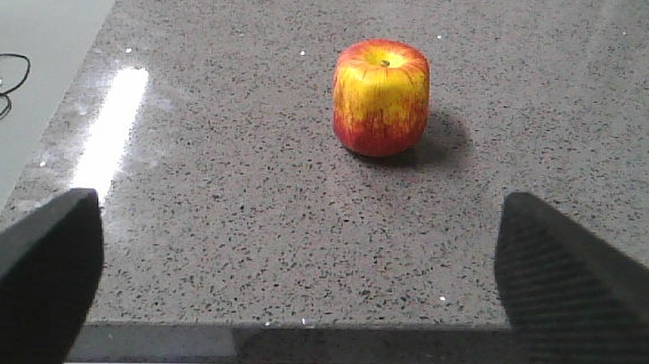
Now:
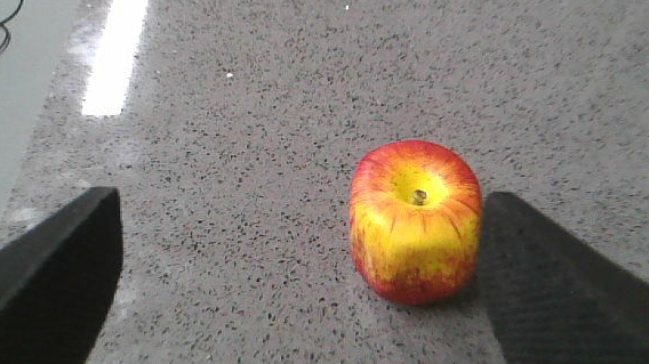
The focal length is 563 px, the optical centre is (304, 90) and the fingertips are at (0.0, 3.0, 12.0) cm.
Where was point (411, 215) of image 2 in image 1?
[378, 69]
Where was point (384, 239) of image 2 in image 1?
[358, 83]
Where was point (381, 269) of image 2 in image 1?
[355, 111]
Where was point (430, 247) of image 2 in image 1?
[390, 87]
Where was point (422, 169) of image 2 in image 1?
[387, 51]
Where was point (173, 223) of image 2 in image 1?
[194, 115]
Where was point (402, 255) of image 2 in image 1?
[371, 93]
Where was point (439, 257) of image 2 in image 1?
[397, 98]
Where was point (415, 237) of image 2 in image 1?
[380, 80]
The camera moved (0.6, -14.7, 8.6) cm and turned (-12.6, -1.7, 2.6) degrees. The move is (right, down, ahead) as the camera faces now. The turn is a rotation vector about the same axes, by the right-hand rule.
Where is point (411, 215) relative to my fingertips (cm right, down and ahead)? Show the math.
In image 1: (378, 69)
Lens distortion: small
With the camera's turn undone = (378, 69) rotated by (12.6, 1.7, -2.6) degrees = (394, -62)
Shift in y = -62 - 215 = -277 px
Pixels from centre = -62 - 90 = -152 px
Depth = (focal length * move down - pixels from centre * move ahead) / shift = (563 * (-14.7) - (-152) * 8.6) / (-277) = (-8276.1 - (-1307.2)) / (-277) = -6968.9 / (-277) = 25.2 cm
Right of the camera = (x - centre x) * depth / focal length = (411 - 304) * 25.2 / 563 = 4.8 cm
Down from the camera = (y - centre y) * depth / focal length = (215 - 90) * 25.2 / 563 = 5.6 cm
From the fingertips = (right, down, depth) - fingertips = (4.8, 5.6, 25.2) - (0.0, 3.0, 12.0) = (4.8, 2.6, 13.2) cm
Between the fingers? no
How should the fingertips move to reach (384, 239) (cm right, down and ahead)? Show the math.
In image 1: (358, 83)
Lens distortion: small
With the camera's turn undone = (358, 83) rotated by (12.6, 1.7, -2.6) degrees = (373, -46)
Shift in y = -46 - 239 = -285 px
Pixels from centre = -46 - 90 = -136 px
Depth = (focal length * move down - pixels from centre * move ahead) / shift = (563 * (-14.7) - (-136) * 8.6) / (-285) = (-8276.1 - (-1169.6)) / (-285) = -7106.5 / (-285) = 24.9 cm
Right of the camera = (x - centre x) * depth / focal length = (384 - 304) * 24.9 / 563 = 3.5 cm
Down from the camera = (y - centre y) * depth / focal length = (239 - 90) * 24.9 / 563 = 6.6 cm
From the fingertips = (right, down, depth) - fingertips = (3.5, 6.6, 24.9) - (0.0, 3.0, 12.0) = (3.5, 3.6, 12.9) cm
Between the fingers? no
